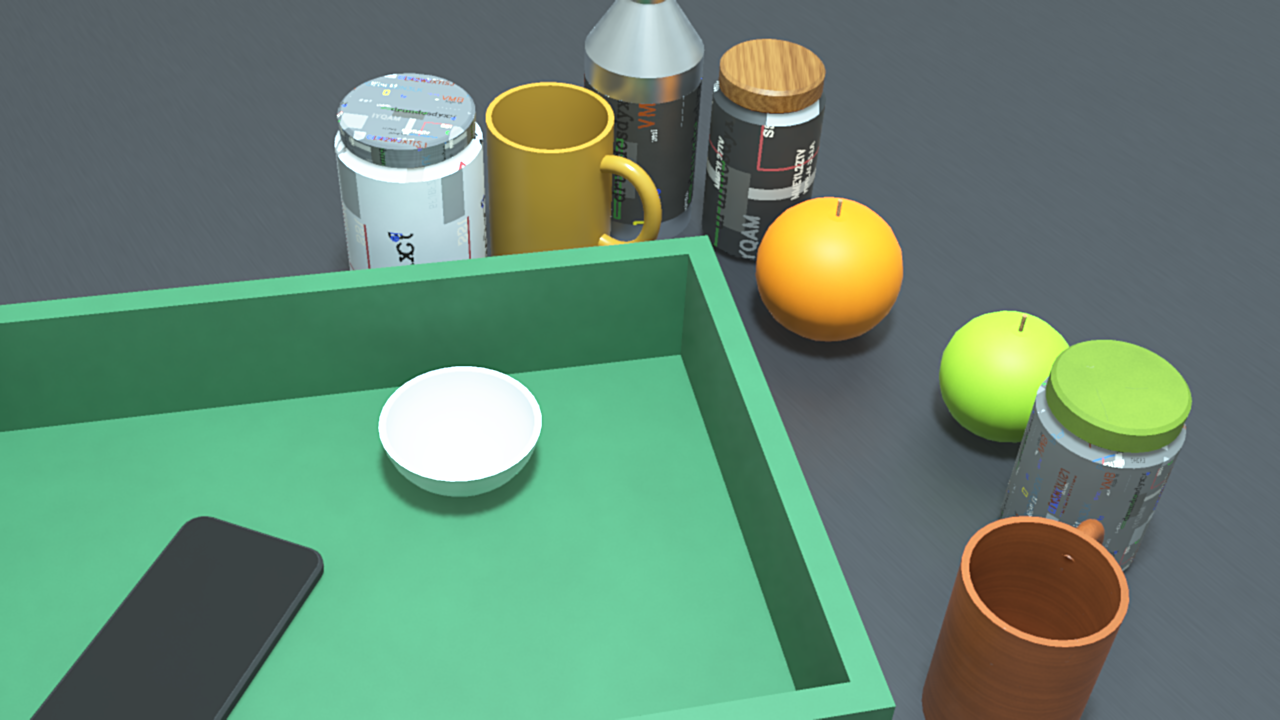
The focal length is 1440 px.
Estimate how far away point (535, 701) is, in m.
0.633
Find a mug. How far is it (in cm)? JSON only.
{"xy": [1033, 599], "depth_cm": 63.3}
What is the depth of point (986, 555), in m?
0.610
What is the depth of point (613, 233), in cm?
88.0
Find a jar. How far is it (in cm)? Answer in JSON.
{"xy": [761, 141], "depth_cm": 81.0}
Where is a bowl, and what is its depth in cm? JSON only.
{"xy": [460, 430], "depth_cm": 74.8}
